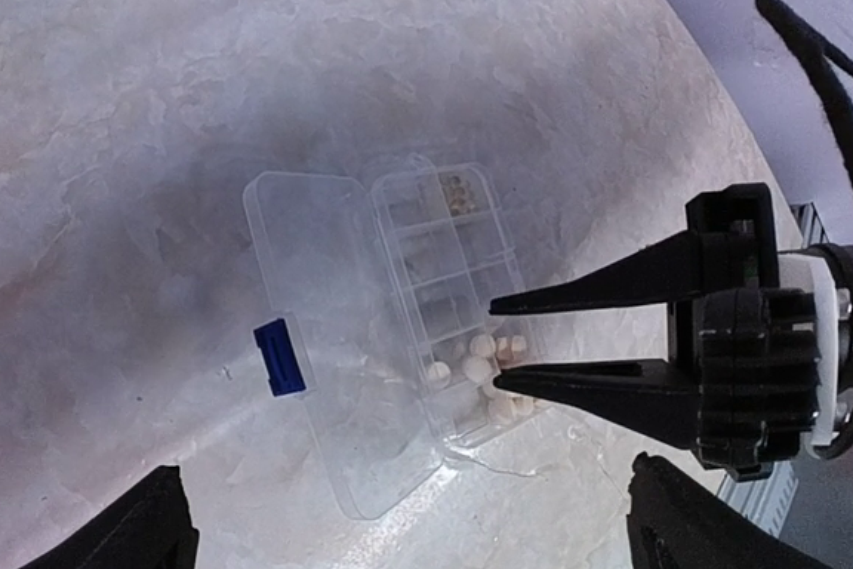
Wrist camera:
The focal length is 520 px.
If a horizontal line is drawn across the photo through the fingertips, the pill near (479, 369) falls above it.
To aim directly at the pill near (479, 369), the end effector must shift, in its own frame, down.
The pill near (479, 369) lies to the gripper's right.
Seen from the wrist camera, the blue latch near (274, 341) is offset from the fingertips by 4 centimeters to the left.
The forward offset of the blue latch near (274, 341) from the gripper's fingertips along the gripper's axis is 8 centimeters.
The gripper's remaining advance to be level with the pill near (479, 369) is 13 centimeters.
